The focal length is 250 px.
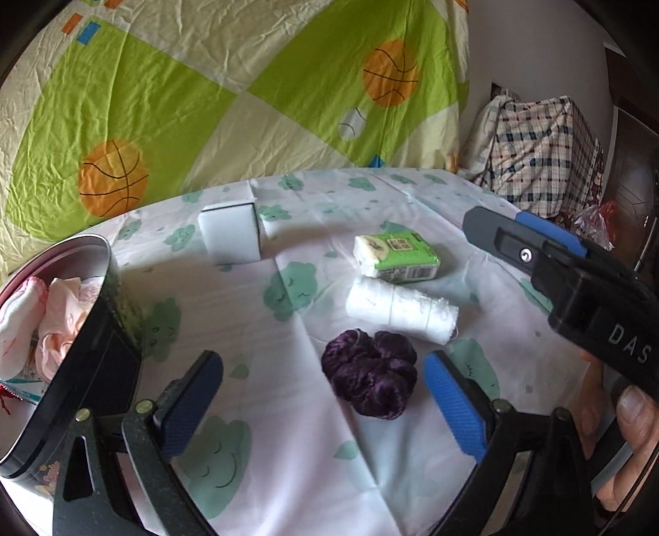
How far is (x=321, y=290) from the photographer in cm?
20.9

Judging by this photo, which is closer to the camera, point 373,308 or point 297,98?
point 373,308

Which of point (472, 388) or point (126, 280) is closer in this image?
point (472, 388)

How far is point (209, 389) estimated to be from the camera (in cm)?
9.1

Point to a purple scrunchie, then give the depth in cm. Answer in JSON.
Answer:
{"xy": [370, 373], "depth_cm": 11.8}

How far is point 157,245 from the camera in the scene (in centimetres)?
27.0

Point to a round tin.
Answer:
(103, 297)

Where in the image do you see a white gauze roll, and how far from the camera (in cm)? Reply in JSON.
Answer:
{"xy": [401, 309], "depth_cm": 16.1}

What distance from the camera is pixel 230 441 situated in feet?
0.379

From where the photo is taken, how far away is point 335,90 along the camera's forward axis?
36.3cm

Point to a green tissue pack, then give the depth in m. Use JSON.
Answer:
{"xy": [397, 256], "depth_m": 0.203}

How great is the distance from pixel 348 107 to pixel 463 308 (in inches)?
16.13

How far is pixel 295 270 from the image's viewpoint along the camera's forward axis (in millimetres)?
228

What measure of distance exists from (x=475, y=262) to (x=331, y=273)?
0.164 meters

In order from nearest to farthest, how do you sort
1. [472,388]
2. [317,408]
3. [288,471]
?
1. [472,388]
2. [288,471]
3. [317,408]

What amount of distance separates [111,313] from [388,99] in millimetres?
543

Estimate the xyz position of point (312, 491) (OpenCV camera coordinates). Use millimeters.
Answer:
(-5, 107, 96)

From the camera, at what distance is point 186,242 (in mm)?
272

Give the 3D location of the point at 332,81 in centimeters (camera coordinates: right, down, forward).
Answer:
(1.8, -36.2, 34.9)

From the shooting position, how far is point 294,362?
159 millimetres

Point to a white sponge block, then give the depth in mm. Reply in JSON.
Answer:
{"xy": [231, 232], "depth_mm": 217}

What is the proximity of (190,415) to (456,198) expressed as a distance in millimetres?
470
